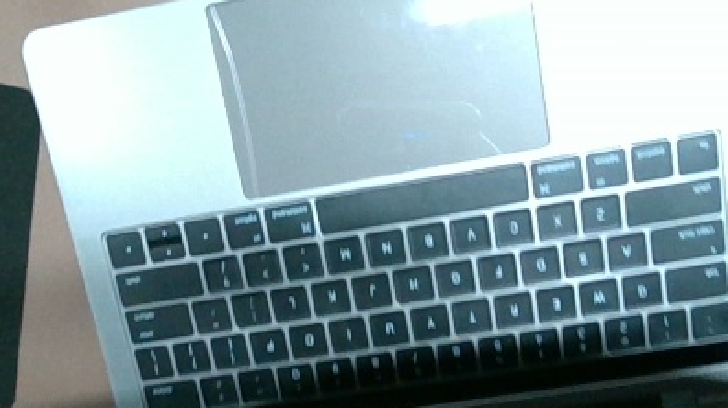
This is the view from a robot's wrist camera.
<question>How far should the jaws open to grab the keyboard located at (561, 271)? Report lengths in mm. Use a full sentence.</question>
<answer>The true width of the keyboard located at (561, 271) is 101 mm.</answer>
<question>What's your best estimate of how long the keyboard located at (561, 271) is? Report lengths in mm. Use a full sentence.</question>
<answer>From one end to the other, the keyboard located at (561, 271) is roughly 270 mm.</answer>
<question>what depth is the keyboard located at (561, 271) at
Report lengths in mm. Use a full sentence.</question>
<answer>The z-distance from the camera to the keyboard located at (561, 271) is 313 mm.</answer>
